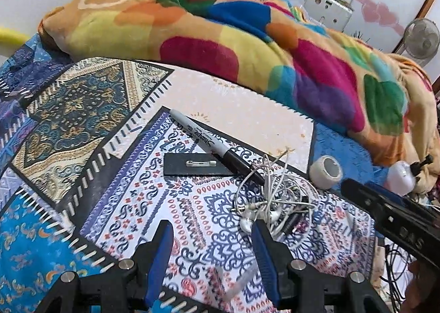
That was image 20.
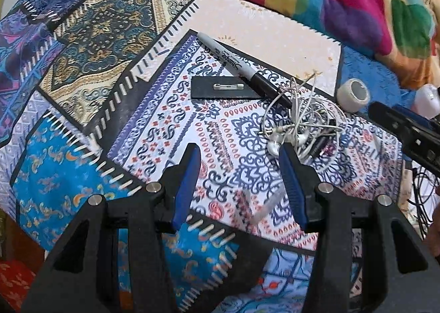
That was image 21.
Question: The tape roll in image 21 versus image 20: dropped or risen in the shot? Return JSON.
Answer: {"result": "risen"}

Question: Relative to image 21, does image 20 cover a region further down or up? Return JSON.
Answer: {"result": "up"}

